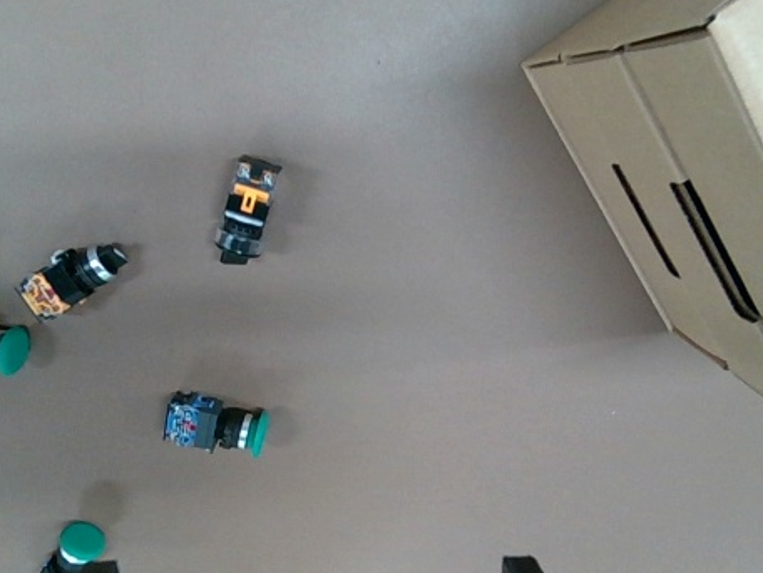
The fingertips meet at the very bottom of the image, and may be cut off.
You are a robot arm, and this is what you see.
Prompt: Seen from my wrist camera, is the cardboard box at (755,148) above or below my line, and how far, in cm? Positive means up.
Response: 11.8

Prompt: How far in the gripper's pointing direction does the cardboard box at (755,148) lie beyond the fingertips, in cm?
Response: 8.5

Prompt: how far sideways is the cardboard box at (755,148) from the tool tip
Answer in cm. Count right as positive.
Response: 15.9

